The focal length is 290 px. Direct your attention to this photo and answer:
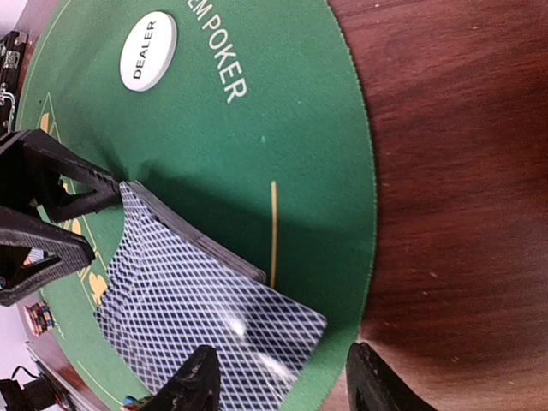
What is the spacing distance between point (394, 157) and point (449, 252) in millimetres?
37

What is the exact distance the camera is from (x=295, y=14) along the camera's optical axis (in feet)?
0.319

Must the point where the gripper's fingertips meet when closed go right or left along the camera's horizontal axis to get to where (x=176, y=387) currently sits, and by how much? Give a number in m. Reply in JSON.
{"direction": "left", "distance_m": 0.029}

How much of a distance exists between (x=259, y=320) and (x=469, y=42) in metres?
0.120

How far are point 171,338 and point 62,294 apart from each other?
0.227 meters

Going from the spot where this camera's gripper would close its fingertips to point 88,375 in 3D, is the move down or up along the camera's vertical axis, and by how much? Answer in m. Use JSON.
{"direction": "down", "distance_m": 0.145}

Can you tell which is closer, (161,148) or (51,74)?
(161,148)

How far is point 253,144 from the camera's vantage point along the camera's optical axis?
4.39 inches

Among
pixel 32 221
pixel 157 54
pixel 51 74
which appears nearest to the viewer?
pixel 32 221

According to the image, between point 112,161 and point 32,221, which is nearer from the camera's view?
point 32,221

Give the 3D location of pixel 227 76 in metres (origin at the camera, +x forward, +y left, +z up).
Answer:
(0.114, 0.022, 0.054)

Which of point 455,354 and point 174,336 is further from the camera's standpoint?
point 174,336

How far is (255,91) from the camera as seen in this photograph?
0.109 metres

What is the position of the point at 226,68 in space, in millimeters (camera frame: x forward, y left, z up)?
(114, 22, 57)

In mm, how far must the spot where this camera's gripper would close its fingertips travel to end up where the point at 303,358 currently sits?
8

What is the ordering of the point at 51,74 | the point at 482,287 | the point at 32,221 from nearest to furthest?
the point at 482,287 → the point at 32,221 → the point at 51,74

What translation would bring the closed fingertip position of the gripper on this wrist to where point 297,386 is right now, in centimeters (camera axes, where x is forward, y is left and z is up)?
(2.1, -0.7, -2.8)

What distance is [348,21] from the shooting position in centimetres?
9.1

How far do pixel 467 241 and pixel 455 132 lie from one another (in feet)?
0.117

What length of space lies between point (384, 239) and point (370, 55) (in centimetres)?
6.4

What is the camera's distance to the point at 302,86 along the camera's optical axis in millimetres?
100

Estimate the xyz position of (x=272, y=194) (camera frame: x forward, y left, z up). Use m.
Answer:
(0.110, 0.002, 0.003)

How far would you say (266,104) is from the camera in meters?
0.107

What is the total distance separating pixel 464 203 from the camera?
0.265 feet

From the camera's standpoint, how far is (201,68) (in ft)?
0.395

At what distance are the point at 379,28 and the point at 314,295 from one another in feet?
0.334

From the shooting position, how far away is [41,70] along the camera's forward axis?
0.232m
